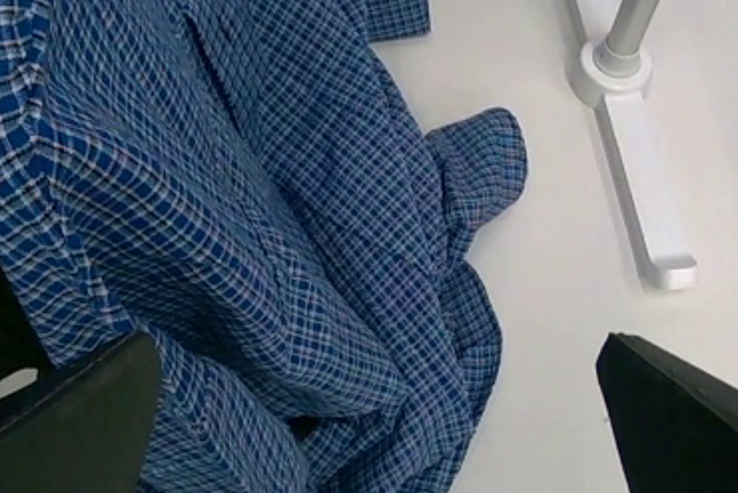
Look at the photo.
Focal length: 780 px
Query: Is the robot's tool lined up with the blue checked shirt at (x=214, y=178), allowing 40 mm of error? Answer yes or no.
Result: no
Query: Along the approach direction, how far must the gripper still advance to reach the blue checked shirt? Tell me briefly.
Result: 114 mm ahead.
